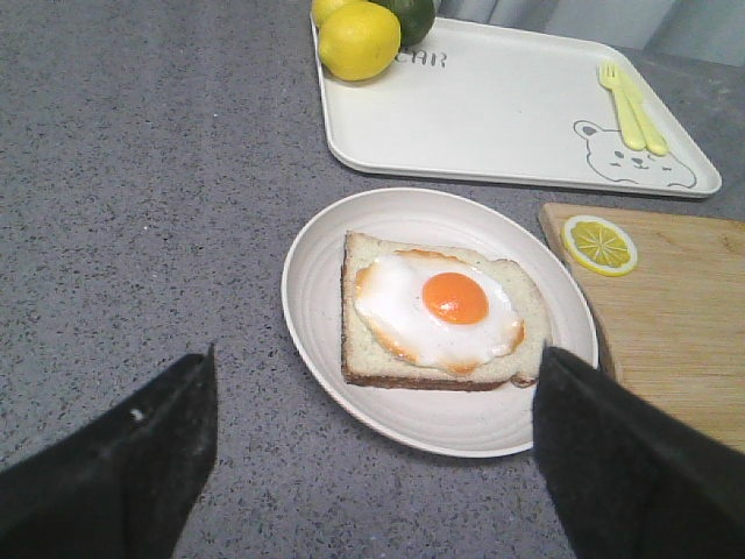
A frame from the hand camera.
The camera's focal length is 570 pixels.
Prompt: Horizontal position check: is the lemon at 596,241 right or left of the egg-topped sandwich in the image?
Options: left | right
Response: right

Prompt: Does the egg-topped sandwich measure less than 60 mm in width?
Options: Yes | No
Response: No

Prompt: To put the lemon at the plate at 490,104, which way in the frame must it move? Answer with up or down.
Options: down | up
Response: up

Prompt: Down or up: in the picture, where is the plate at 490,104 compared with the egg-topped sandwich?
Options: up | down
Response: up

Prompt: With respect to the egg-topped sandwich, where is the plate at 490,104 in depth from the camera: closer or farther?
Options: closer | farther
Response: farther

